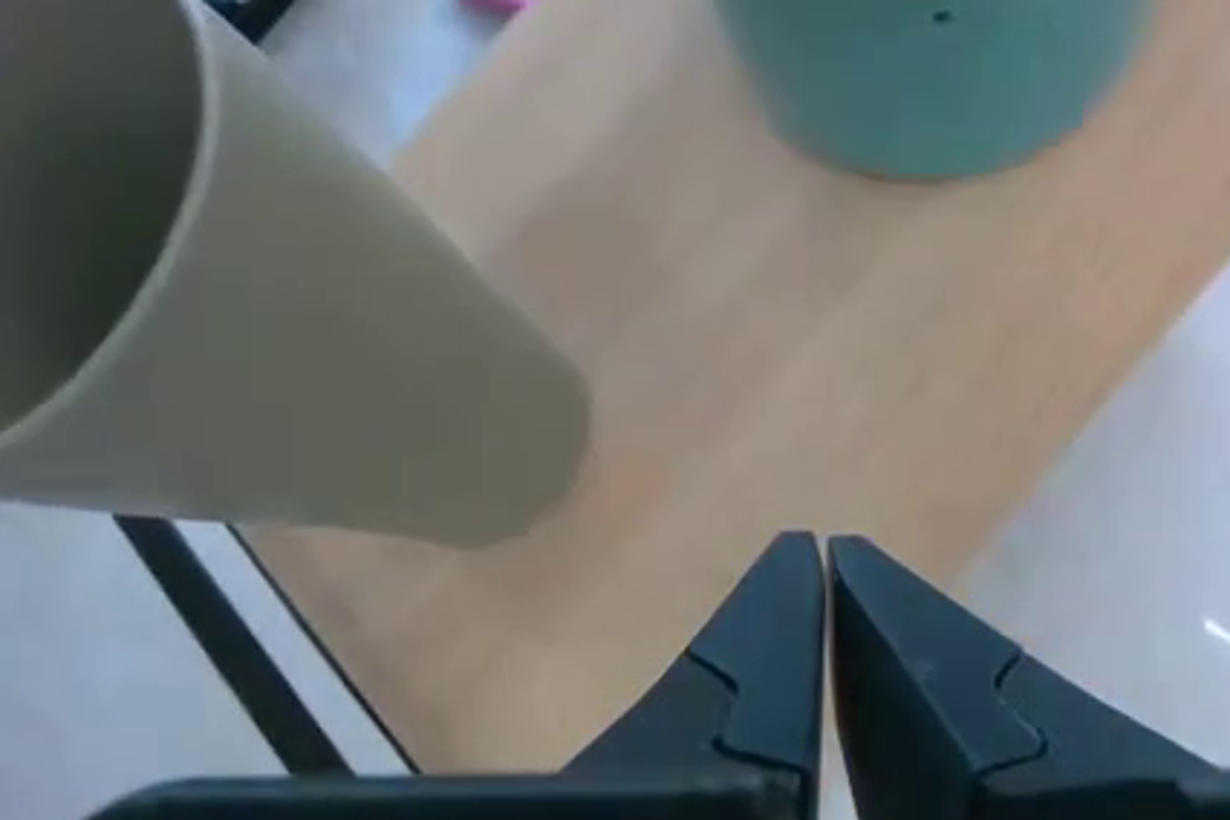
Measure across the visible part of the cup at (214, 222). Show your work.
Real size ≈ 7.0 cm
Edges: (186, 516), (233, 30)
Size in the image = √((233 - 186)² + (516 - 30)²) = 488 px
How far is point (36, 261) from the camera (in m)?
0.159
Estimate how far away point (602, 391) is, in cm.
23.3
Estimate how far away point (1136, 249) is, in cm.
21.2
